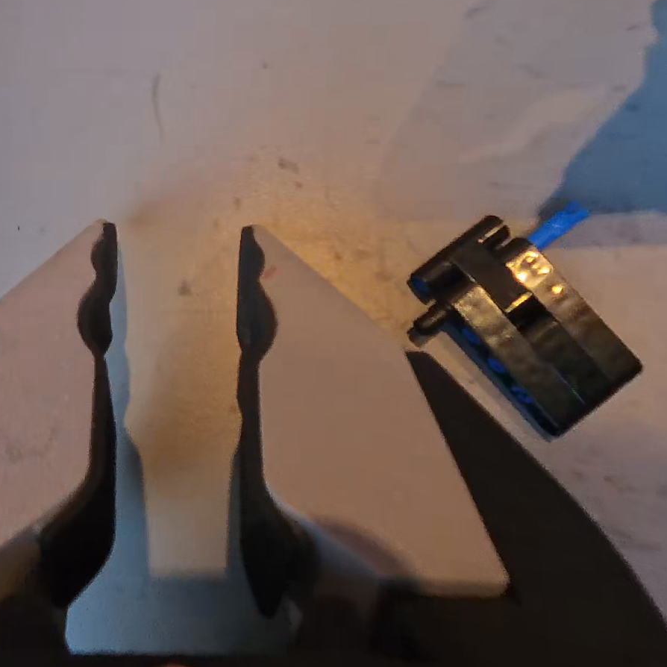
Prompt: I want to know how far pixel (251, 54) is from the camera. Round it. Tell me briefly.
Response: It's roughly 16 cm from the lens.

Prompt: I'd like the distance from the camera to pixel (172, 589). Round it. Tell me briefly.
Response: It's 14 cm away.

Prompt: Can you tell how far pixel (48, 68) is from the camera? Round it. Tell me briefly.
Response: Looks like 15 cm.

